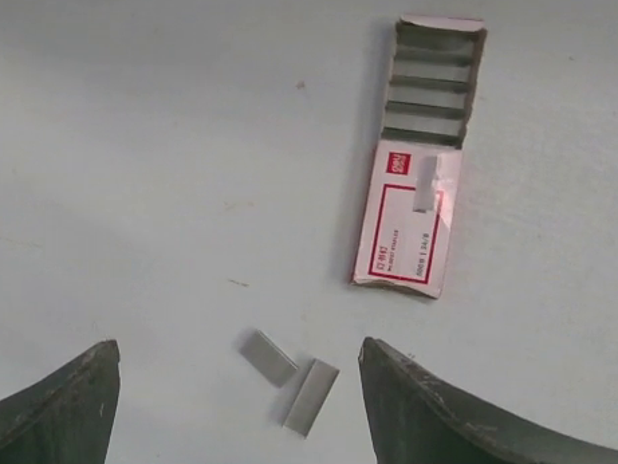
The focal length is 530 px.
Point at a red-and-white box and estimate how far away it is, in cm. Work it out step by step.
Position in the image: (404, 246)
Edge pixels: (396, 288), (442, 20)
Size in pixels = √((442 − 396)² + (288 − 20)²) = 272 px
Actual size ≈ 13.2 cm
Depth = focal length × actual size / size in pixels = 530 × 13.2 / 272 = 25.7 cm
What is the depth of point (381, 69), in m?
0.254
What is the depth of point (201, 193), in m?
0.265
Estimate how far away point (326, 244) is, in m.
0.251
